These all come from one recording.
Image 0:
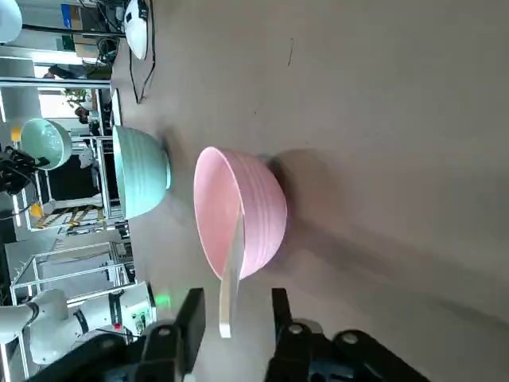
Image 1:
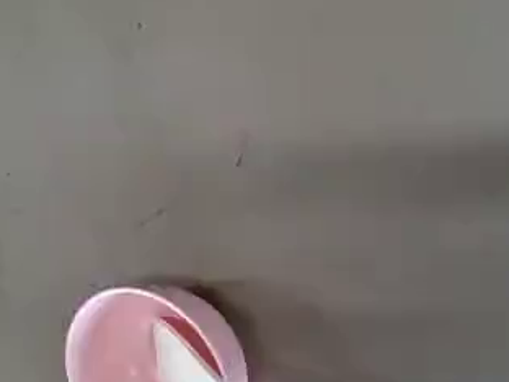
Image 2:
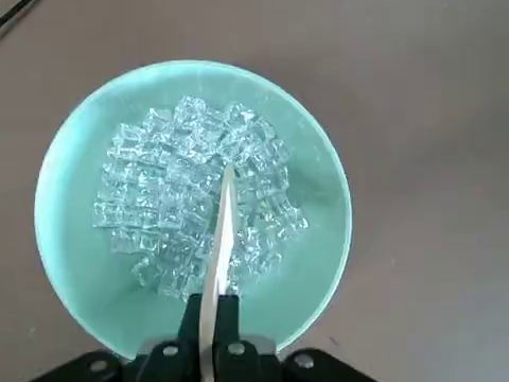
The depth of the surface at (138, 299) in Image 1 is 14.6 inches.
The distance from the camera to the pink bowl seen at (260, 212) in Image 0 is 8.9 inches.
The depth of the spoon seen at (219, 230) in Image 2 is 6.8 inches.
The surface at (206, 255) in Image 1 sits 15.3 inches from the camera.
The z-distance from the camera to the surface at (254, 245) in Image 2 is 12.6 inches.
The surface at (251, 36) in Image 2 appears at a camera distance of 13.0 inches.
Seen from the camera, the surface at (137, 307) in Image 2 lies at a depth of 12.0 inches.
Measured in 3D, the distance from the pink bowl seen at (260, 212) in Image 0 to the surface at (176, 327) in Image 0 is 4.9 inches.
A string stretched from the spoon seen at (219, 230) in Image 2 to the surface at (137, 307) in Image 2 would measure 6.5 inches.
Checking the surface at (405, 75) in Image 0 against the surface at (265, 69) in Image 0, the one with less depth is the surface at (405, 75) in Image 0.
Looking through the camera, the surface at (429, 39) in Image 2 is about 13.0 inches away.
